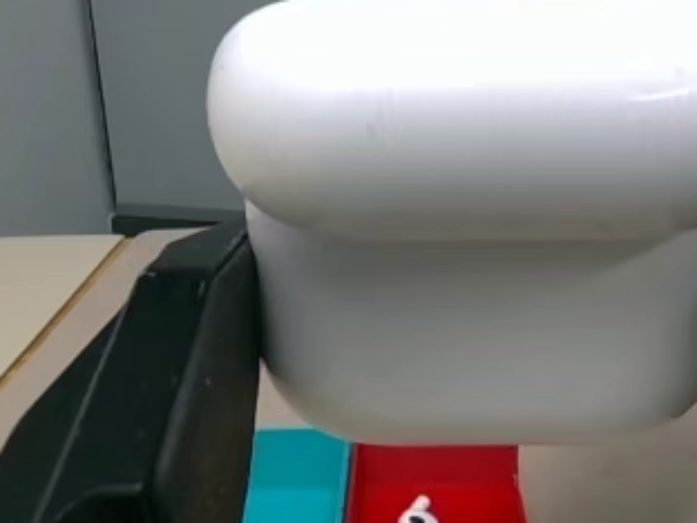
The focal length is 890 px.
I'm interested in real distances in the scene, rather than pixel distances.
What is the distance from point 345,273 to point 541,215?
0.069 feet

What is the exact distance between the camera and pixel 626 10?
74 mm

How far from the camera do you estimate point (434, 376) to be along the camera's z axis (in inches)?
3.59

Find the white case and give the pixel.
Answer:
(501,217)

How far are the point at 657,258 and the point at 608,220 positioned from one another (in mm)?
11

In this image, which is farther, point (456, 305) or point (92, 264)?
point (92, 264)

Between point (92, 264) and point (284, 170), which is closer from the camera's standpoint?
point (284, 170)

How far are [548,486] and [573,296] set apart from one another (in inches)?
12.30

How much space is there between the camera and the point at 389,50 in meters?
0.074

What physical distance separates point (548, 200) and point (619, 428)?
0.105 ft

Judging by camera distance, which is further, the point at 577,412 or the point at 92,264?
the point at 92,264

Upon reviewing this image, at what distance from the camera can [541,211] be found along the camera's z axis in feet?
0.244

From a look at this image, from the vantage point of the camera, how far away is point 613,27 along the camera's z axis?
0.073 metres

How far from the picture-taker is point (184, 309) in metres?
0.080

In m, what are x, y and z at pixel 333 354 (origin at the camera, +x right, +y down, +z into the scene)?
(-0.001, 0.009, 0.091)

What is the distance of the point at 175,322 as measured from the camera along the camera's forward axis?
78 millimetres

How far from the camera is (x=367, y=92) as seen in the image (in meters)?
0.073

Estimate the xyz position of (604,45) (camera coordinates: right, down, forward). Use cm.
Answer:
(2.2, -1.8, 7.2)
